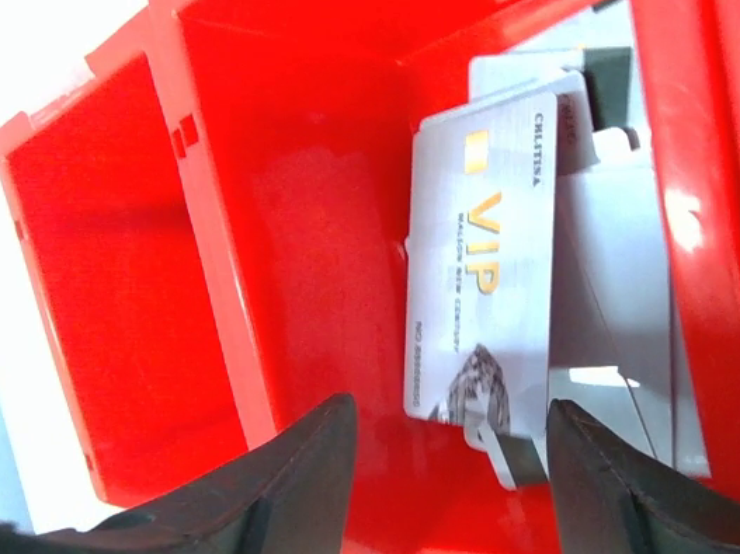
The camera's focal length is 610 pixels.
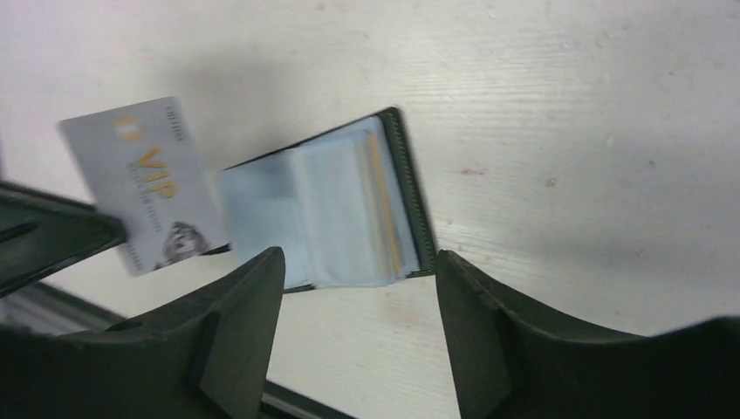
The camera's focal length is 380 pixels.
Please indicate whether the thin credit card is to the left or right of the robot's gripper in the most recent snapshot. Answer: left
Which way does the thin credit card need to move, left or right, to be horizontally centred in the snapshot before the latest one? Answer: left
